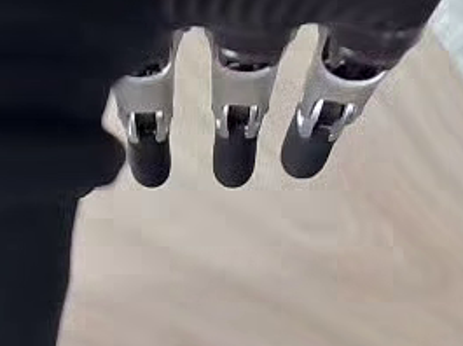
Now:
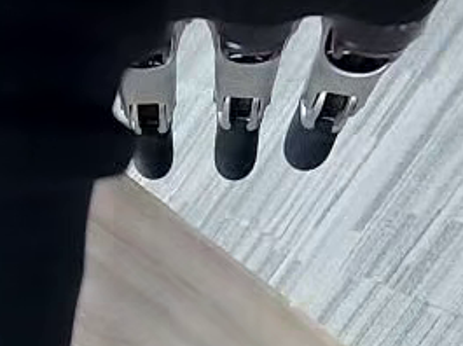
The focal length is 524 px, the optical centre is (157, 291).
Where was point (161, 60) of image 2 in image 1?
on the gripper
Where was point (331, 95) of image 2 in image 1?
on the gripper
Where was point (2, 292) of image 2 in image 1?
on the gripper
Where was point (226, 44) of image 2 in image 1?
on the gripper
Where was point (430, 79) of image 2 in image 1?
out of view
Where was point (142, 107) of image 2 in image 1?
on the gripper
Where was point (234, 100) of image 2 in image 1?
on the gripper
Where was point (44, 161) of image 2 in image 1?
on the gripper
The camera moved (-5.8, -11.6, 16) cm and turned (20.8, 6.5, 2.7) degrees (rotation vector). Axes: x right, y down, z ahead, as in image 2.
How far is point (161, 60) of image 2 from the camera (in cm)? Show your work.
Match in image 1: it moves with the camera, so can't triangulate
Estimated depth ≈ 12.1 cm
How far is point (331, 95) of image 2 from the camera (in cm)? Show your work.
Match in image 1: it moves with the camera, so can't triangulate
Estimated depth ≈ 13.6 cm
